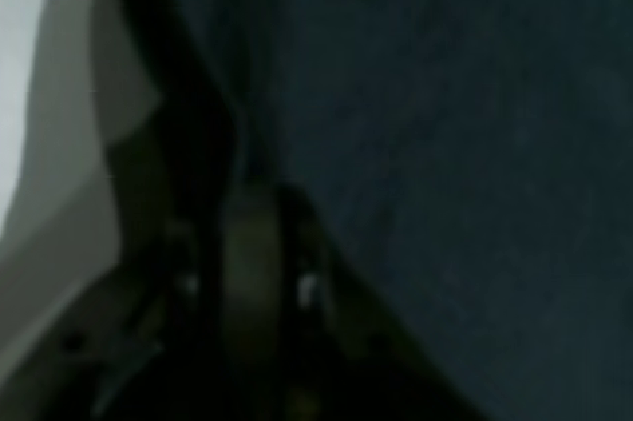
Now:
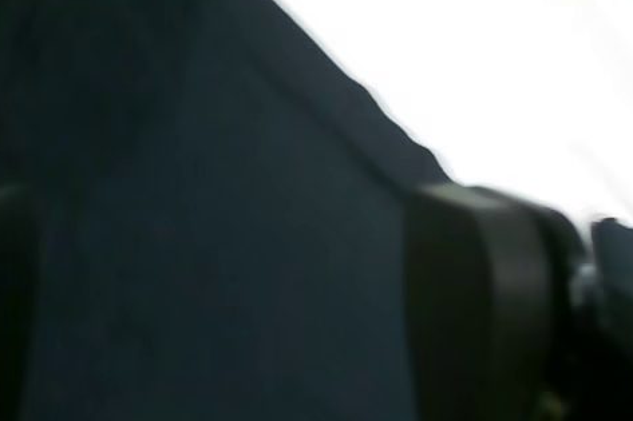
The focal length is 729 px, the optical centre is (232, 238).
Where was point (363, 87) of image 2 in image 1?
out of view
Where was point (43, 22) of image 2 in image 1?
out of view
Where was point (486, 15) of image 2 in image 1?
out of view
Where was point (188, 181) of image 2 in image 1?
out of view
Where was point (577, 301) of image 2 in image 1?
on the gripper
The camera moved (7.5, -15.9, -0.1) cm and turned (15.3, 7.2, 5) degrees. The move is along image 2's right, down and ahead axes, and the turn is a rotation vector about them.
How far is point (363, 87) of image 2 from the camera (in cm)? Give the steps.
In image 1: out of view, so can't triangulate
Depth by eye ~ 34.0 cm
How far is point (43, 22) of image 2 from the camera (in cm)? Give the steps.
In image 1: out of view, so can't triangulate
Depth by eye ~ 22.9 cm
